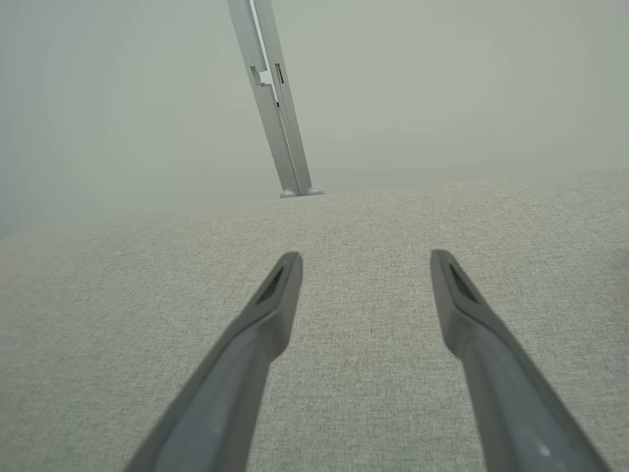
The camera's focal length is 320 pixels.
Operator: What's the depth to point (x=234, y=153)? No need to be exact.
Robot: 76 centimeters.
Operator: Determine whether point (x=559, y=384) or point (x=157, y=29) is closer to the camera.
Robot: The nearer one is point (x=559, y=384).
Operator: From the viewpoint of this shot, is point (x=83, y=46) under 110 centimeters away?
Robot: yes
